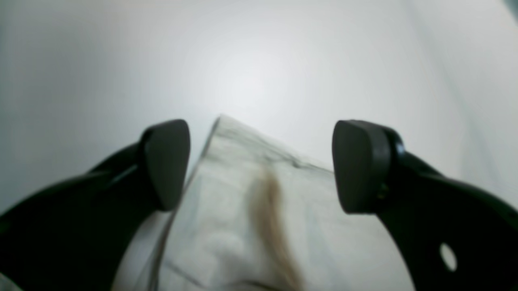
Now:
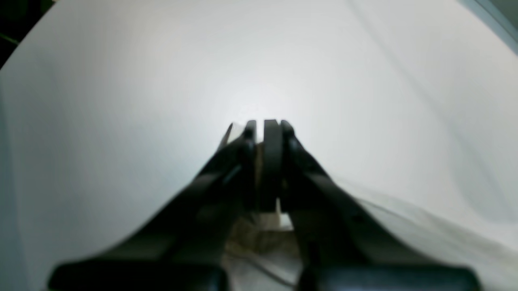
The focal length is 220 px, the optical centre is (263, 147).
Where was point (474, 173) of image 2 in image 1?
[483, 175]
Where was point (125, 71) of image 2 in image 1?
[70, 29]
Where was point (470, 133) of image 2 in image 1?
[488, 129]
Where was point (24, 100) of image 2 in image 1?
out of view
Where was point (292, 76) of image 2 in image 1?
[299, 47]
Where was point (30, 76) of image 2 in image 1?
out of view
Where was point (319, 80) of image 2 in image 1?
[332, 55]
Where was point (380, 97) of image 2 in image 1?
[400, 81]
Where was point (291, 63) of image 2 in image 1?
[299, 29]
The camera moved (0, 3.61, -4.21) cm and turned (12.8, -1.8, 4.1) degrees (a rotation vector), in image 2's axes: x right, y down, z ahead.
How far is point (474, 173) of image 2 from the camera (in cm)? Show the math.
Same point in image 1: (483, 175)
Lens distortion: small
Corrected for the turn = (483, 175) rotated by (-12.8, 1.8, -4.1) degrees = (512, 211)
Shift in x = 512 − 474 = 38 px
Pixels from centre = 512 − 263 = 249 px
Depth = (focal length × move right − pixels from centre × move ahead) / shift = (220 × 0 − 249 × (-4.21)) / 38 = (0 − (-1048.29)) / 38 = 1048.29 / 38 = 27.6 cm
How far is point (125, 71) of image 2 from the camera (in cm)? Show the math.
Same point in image 1: (70, 29)
Lens distortion: small
Corrected for the turn = (70, 29) rotated by (-12.8, 1.8, -4.1) degrees = (91, 100)
Shift in x = 91 − 125 = -34 px
Pixels from centre = 91 − 263 = -172 px
Depth = (focal length × move right − pixels from centre × move ahead) / shift = (220 × 0 − (-172) × (-4.21)) / (-34) = (0 − 724.12) / (-34) = -724.12 / (-34) = 21.3 cm
